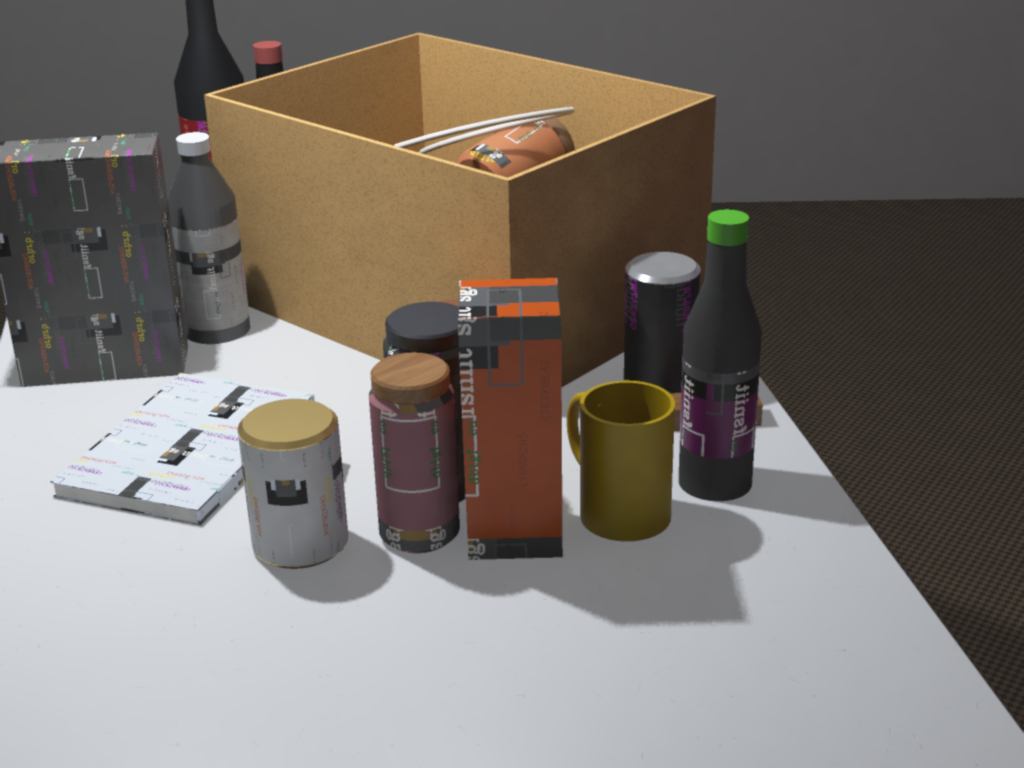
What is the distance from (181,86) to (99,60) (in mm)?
2574

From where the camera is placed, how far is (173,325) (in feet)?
4.46

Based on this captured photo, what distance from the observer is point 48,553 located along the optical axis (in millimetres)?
1123

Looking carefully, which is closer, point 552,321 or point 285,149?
point 552,321

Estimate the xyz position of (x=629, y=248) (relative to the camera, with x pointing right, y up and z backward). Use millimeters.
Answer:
(110, 126, -1361)

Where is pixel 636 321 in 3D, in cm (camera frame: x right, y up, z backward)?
(11.0, 5.5, -128.6)

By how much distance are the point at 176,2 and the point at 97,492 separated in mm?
2992

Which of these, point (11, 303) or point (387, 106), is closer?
point (11, 303)

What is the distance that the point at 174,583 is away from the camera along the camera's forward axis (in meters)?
1.08

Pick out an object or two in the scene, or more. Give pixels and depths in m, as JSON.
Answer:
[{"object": "bottle", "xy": [720, 370], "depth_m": 1.113}, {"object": "box", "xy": [89, 260], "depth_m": 1.320}]

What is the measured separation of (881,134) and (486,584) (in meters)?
3.26

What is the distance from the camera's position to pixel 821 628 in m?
1.02

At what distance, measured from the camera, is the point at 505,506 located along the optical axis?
108.0 centimetres

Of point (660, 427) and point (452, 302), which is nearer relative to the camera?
point (660, 427)

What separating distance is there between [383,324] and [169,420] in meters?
0.22

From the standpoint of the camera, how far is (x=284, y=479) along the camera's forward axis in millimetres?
1056

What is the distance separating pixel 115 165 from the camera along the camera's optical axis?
1282 millimetres

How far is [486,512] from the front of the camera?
108.2 cm
